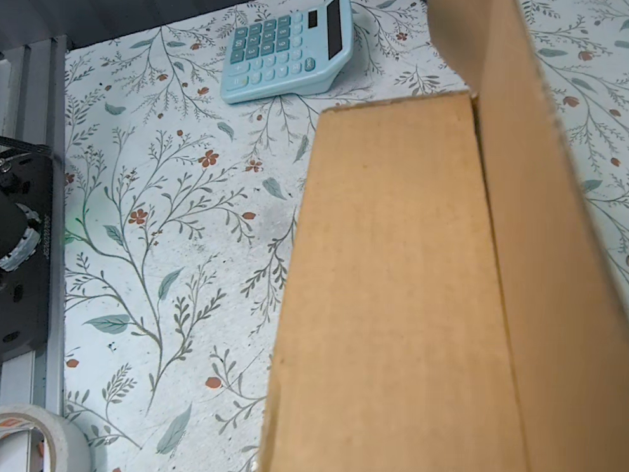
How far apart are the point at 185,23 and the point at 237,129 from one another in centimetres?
21.3

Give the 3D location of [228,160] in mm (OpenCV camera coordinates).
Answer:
(-74, -65, 428)

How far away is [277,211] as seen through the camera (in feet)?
1.252

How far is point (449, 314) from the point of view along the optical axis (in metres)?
0.079

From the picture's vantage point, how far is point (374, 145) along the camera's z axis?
0.117 meters

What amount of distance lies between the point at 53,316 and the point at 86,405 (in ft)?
0.267

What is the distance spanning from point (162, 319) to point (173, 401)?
62 millimetres

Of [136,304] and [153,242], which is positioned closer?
[136,304]

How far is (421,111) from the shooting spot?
120 mm

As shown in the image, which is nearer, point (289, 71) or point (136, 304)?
point (136, 304)

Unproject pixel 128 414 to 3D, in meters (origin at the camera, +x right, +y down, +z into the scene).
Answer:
(-0.117, 0.110, 0.310)

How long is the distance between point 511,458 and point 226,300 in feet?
0.976

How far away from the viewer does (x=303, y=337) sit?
8.6cm

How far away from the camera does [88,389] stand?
1.074 ft

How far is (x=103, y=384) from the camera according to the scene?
0.327 metres

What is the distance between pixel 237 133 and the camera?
1.468 feet

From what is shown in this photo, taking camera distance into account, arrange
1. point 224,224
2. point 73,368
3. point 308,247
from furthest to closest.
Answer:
point 224,224
point 73,368
point 308,247

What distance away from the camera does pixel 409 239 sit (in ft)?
0.305

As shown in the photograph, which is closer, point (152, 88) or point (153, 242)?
point (153, 242)

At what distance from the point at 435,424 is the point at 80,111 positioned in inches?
21.03

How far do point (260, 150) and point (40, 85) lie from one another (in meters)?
0.292

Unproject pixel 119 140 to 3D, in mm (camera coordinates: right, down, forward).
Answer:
(-183, -86, 474)

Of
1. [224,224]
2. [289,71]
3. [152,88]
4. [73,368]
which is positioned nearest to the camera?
[73,368]
